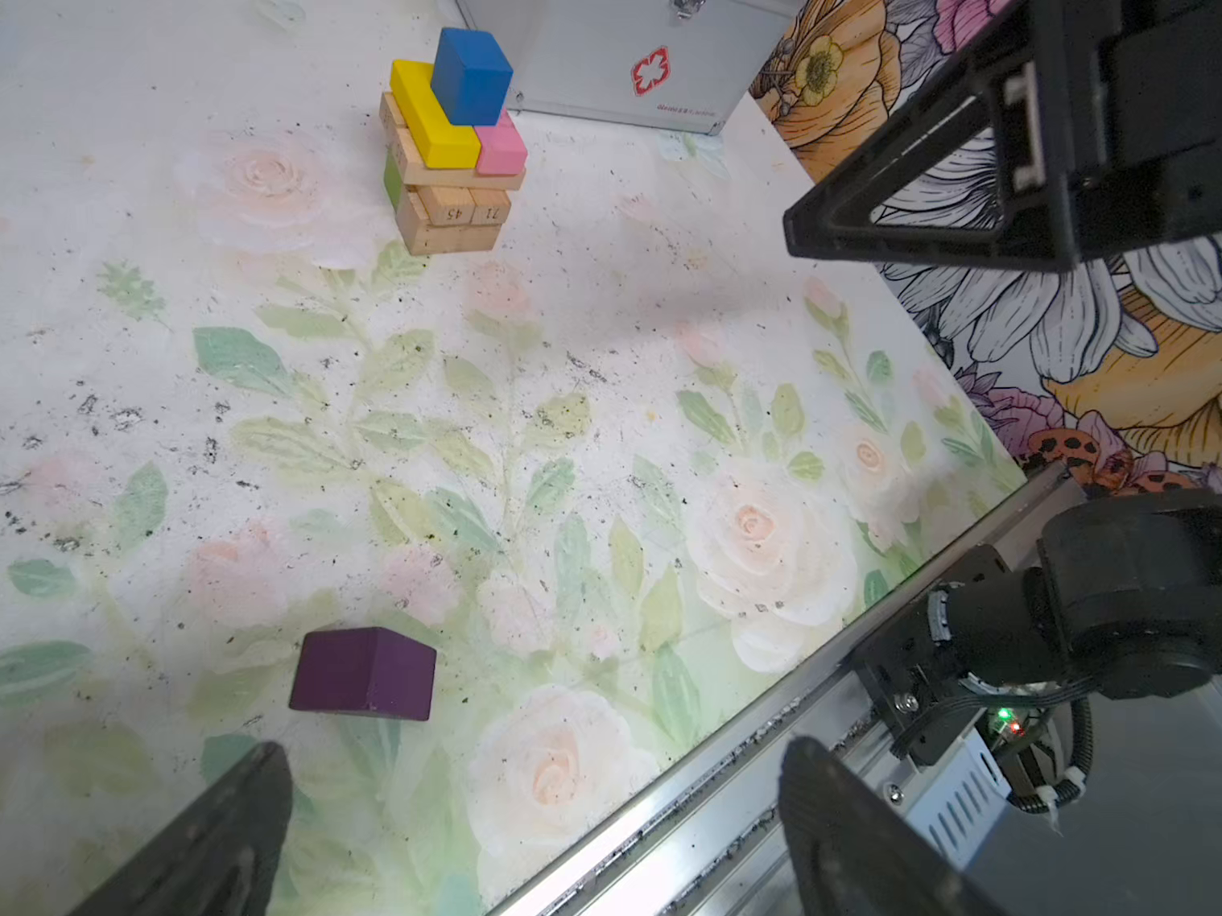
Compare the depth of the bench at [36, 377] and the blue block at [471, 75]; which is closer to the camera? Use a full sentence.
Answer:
Between the bench and the blue block at [471, 75], the one closer to the camera is the bench.
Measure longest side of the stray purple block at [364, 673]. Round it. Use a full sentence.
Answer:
The estimate for the length of the stray purple block at [364, 673] is 2 in.
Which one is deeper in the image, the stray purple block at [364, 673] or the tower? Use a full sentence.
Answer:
Of the two, the tower and the stray purple block at [364, 673], the farther is the tower.
